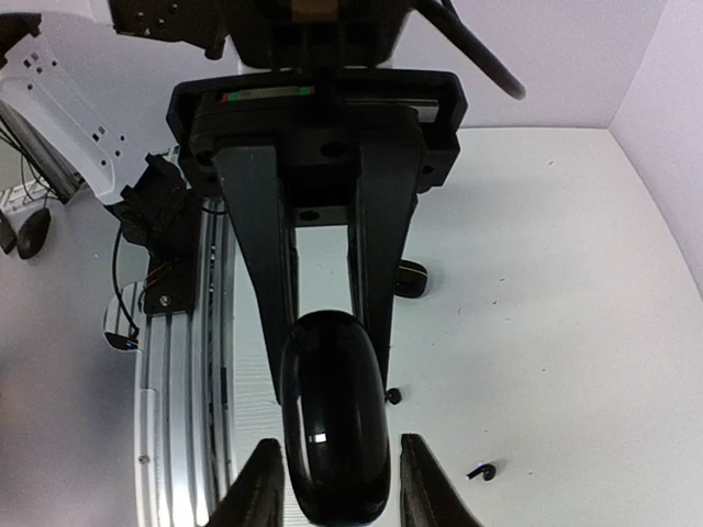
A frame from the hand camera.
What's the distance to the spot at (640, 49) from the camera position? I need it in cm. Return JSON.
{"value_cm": 43.9}
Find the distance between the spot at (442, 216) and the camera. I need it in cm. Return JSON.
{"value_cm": 50.7}
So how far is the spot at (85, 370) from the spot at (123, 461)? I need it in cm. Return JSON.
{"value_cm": 13.7}
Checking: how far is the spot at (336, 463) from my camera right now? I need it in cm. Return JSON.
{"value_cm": 7.3}
